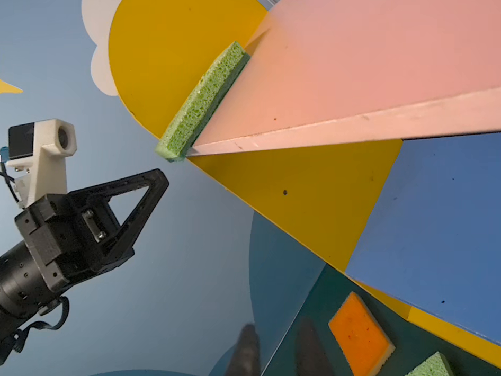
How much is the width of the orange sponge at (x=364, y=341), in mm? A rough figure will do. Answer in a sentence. The breadth of the orange sponge at (x=364, y=341) is about 71 millimetres.
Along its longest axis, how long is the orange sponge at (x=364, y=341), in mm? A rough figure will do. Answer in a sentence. The length of the orange sponge at (x=364, y=341) is about 110 millimetres.
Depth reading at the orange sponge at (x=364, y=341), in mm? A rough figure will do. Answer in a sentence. The estimated depth of the orange sponge at (x=364, y=341) from the camera is 539 millimetres.
